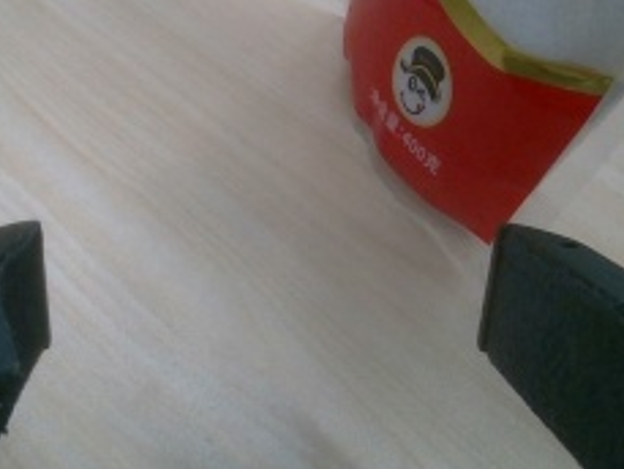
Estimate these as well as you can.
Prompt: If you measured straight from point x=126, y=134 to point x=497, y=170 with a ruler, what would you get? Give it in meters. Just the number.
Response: 0.103

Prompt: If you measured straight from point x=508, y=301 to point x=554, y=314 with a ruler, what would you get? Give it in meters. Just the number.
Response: 0.007

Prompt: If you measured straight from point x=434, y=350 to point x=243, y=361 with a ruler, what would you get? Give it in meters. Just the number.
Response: 0.048

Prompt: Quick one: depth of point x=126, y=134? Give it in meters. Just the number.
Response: 0.173

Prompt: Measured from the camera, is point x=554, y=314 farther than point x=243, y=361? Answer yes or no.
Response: No.

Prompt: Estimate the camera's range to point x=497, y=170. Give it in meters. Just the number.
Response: 0.152

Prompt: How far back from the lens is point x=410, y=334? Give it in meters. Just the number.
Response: 0.157

